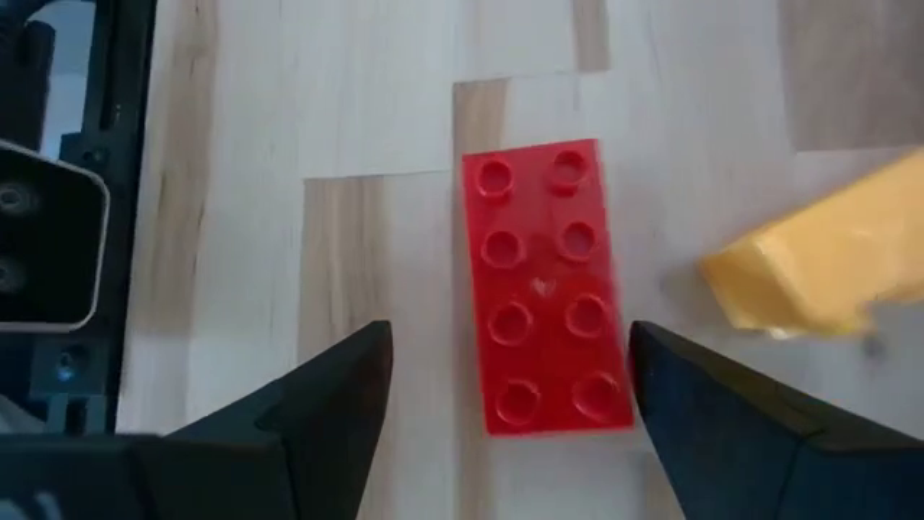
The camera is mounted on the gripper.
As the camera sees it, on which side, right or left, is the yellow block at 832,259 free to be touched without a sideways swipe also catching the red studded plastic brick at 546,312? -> right
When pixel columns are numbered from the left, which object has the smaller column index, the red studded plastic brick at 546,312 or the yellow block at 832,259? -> the red studded plastic brick
